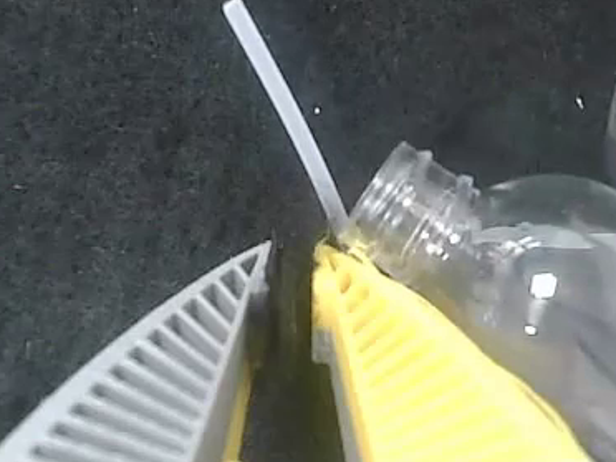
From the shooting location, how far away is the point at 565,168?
0.445 feet

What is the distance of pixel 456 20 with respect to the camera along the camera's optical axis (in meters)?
0.135

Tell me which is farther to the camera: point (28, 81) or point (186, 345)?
point (28, 81)

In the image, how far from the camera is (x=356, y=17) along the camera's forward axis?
135mm

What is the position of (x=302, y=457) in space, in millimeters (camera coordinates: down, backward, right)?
(40, -140, -1)

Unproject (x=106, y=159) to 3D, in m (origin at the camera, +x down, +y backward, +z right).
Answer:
(-0.013, -0.138, -0.036)

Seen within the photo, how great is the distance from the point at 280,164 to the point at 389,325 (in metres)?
0.043

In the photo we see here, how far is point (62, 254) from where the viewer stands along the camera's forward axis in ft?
0.457

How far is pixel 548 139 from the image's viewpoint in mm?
136

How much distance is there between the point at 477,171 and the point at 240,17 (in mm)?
52

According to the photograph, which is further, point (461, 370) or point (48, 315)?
point (48, 315)

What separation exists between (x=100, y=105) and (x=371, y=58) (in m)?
0.050

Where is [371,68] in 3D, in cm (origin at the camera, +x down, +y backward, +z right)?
(-3.0, -13.6, 1.2)

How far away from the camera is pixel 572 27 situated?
134mm

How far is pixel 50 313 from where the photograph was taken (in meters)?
0.140

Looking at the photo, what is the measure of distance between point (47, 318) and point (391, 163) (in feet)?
0.220

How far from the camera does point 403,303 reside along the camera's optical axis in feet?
0.359

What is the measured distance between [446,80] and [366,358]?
0.058m

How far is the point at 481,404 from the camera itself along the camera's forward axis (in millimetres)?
92

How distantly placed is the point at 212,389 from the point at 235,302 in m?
0.017

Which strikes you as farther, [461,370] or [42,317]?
[42,317]
